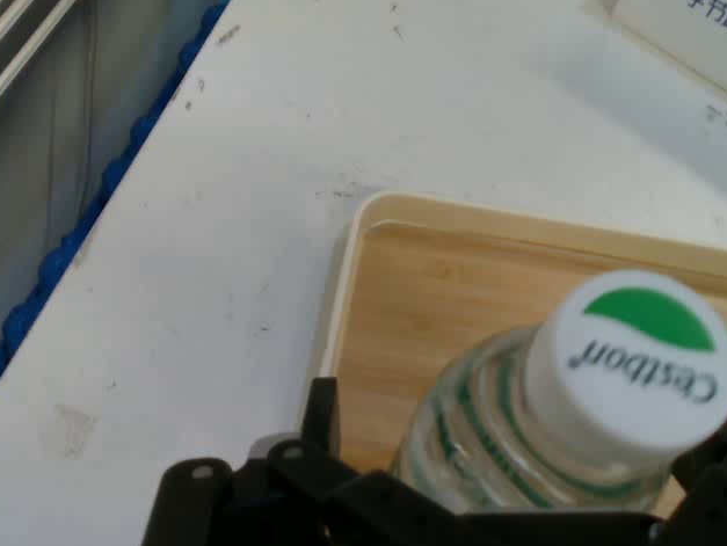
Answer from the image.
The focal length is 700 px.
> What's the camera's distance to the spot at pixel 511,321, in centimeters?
~33.4 cm
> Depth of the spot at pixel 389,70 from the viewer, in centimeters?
~41.0 cm
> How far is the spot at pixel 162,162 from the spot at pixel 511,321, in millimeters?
~196 mm
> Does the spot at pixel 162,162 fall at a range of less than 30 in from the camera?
yes
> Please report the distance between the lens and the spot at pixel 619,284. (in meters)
~0.126 m
